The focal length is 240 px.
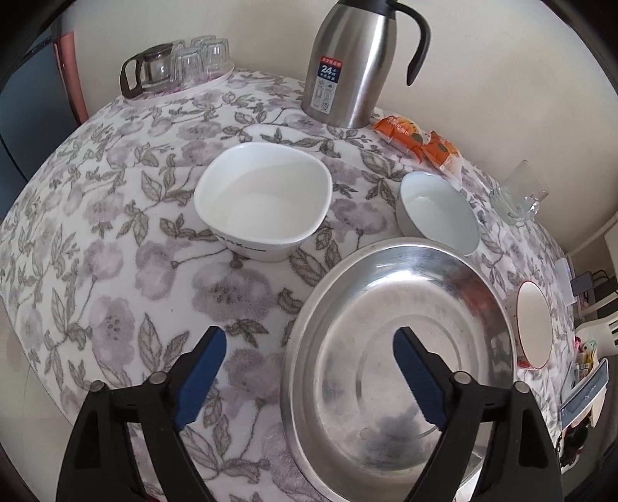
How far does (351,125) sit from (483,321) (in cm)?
34.2

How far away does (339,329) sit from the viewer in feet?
0.574

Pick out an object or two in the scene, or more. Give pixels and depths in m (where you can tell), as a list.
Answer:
- steel thermos jug (350, 62)
- square white bowl (265, 201): 0.249 m
- steel basin (398, 367)
- glass pot (156, 68)
- small pale blue bowl (438, 214): 0.253 m
- tabletop (116, 270): 0.187 m

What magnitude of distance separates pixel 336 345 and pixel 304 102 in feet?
1.231

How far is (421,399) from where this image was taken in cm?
7.6

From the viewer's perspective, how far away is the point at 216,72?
358mm

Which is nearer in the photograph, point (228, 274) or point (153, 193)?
point (228, 274)

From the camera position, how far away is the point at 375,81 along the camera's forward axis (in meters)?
0.270

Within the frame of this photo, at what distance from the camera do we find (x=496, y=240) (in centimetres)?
29.8

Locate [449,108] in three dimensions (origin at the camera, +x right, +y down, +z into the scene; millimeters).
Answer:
(298, -332, 353)

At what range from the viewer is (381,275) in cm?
19.5

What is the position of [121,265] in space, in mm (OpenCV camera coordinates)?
(-193, 0, 191)

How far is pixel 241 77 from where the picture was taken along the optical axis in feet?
1.287

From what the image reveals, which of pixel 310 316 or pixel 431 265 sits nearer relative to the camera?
pixel 310 316

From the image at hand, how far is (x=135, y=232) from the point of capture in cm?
20.8

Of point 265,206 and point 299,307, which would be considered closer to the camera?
point 299,307

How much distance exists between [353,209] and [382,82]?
0.775 feet

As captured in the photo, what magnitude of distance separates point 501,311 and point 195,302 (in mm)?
297
